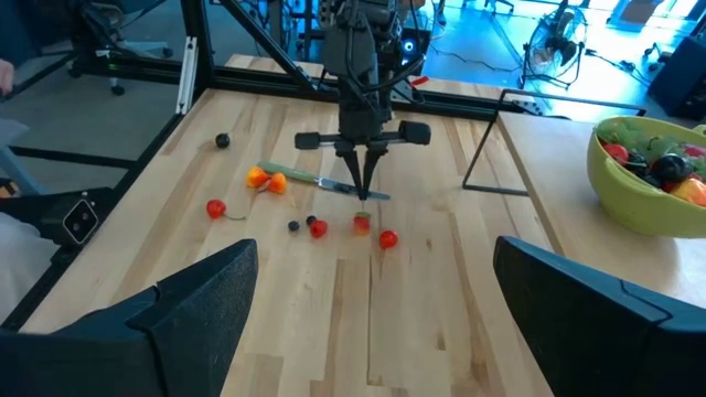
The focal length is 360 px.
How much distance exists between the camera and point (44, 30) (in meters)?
2.47

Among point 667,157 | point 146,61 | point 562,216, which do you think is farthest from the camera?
point 146,61

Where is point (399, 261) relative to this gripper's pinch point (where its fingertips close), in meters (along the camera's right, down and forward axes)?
(0.055, 0.067, 0.371)

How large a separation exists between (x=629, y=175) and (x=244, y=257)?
12.98 inches

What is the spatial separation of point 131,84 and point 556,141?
265.3 centimetres

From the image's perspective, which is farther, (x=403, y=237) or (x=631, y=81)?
(x=631, y=81)

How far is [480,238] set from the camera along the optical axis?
20.67 inches

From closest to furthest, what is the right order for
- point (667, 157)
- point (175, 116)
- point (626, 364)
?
point (626, 364) < point (667, 157) < point (175, 116)

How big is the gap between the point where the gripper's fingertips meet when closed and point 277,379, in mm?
307

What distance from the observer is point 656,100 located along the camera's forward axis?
9.553 ft

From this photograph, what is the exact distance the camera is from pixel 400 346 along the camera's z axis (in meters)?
0.40

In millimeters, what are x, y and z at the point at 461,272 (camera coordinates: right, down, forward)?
(147, 99, 476)

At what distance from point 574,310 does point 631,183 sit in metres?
0.28

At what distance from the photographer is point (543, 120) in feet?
1.62

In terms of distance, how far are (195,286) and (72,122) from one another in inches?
98.57

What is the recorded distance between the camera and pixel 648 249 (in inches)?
13.24

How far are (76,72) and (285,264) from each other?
2795mm

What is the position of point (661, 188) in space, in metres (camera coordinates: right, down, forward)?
(0.265, -0.009, 0.303)

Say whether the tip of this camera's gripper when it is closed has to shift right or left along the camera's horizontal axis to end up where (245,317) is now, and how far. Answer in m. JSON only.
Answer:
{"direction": "left", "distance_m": 0.039}

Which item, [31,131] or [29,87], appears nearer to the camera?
[31,131]

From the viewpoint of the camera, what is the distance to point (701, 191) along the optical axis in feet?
0.93

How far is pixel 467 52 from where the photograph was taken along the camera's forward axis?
3.22 meters

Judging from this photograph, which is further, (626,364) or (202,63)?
(202,63)

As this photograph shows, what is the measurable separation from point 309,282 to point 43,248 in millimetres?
323

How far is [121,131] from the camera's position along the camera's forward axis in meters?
1.99

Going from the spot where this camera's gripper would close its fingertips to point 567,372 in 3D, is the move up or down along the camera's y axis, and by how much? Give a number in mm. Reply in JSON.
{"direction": "down", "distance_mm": 21}

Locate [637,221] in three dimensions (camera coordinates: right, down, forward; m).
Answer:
(0.261, 0.021, 0.323)
